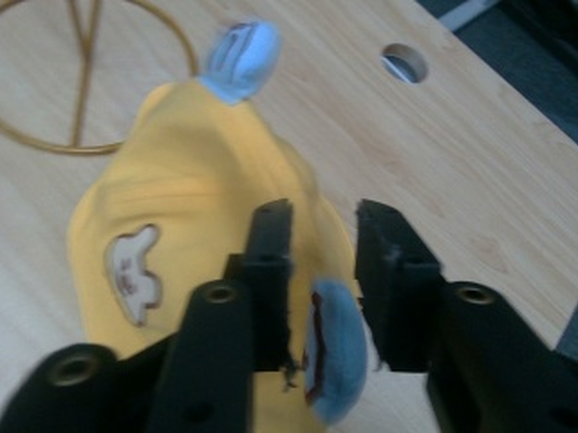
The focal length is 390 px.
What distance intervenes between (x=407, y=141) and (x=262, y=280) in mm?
302

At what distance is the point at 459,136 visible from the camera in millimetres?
365

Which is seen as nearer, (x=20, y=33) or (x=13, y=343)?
(x=13, y=343)

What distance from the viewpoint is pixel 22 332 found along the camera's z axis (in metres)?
0.22

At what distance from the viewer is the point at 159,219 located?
0.16 m

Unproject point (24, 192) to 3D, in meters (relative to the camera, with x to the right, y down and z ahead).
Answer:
(-0.169, -0.016, 0.247)

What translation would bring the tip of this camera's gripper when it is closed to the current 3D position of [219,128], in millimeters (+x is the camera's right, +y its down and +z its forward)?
(-32, -37, 24)

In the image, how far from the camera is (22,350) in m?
0.21

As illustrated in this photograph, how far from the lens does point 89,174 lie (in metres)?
0.26

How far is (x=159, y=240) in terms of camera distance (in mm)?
163

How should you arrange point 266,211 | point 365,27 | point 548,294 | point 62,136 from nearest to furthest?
point 266,211 → point 62,136 → point 548,294 → point 365,27

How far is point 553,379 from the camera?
0.05 metres

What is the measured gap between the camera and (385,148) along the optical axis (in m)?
0.34

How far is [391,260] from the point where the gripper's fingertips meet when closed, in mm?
36

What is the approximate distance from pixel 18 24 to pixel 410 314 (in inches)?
13.82

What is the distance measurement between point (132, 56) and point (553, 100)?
1551mm

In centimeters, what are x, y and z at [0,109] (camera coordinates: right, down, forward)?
(-19.6, -7.3, 26.2)

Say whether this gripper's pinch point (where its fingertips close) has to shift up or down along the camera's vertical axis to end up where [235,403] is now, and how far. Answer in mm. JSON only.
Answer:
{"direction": "down", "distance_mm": 17}

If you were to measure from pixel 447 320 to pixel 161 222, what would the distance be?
0.412 feet

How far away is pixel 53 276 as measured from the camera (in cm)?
23.3

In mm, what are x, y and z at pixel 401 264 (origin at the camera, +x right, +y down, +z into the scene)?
(22, 9, 77)

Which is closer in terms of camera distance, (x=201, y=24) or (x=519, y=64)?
(x=201, y=24)

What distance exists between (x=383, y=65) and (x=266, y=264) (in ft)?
1.14

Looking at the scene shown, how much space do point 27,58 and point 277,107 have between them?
0.19 meters

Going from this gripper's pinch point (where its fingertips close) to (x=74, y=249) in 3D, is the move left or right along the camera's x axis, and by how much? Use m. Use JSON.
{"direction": "left", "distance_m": 0.135}

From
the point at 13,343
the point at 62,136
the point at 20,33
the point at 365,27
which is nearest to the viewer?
the point at 13,343
